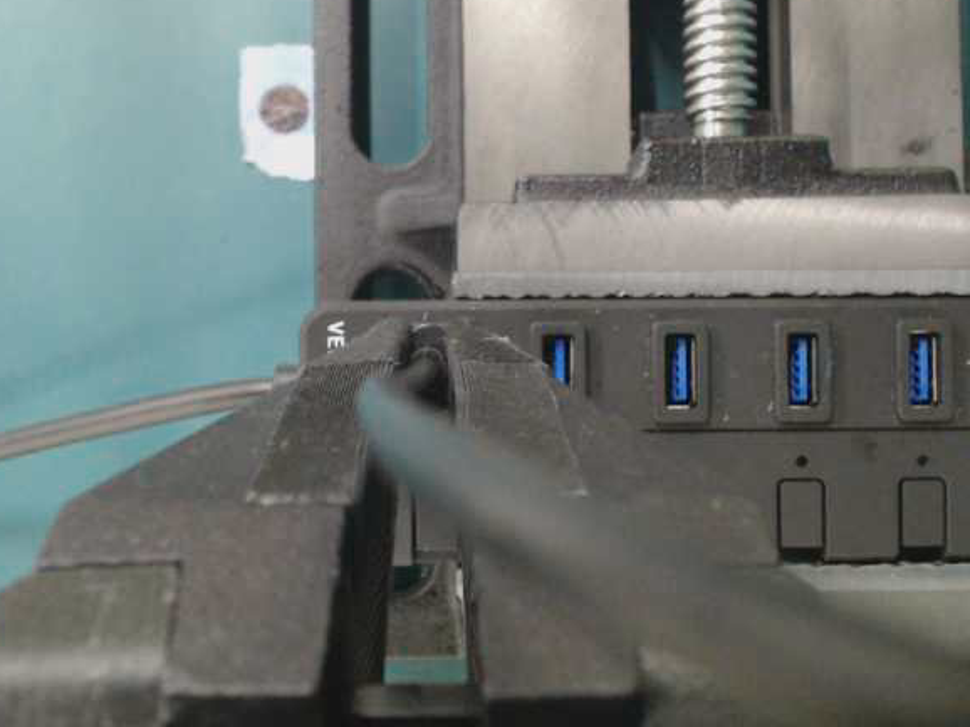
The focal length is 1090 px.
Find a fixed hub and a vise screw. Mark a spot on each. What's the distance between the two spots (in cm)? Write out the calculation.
Fixed hub: pixel (866, 501), depth ≈ 18.5 cm
Vise screw: pixel (724, 20), depth ≈ 19.9 cm
Offset across the image ≈ 8.8 cm
Depth offset = 19.9 - 18.5 = 1.4 cm
Straight-line distance = √(offset across the image² + depth offset²) = √(8.8² + 1.4²) = 8.9 cm
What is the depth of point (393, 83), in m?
0.24
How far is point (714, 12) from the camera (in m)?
0.20
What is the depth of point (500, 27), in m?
0.21
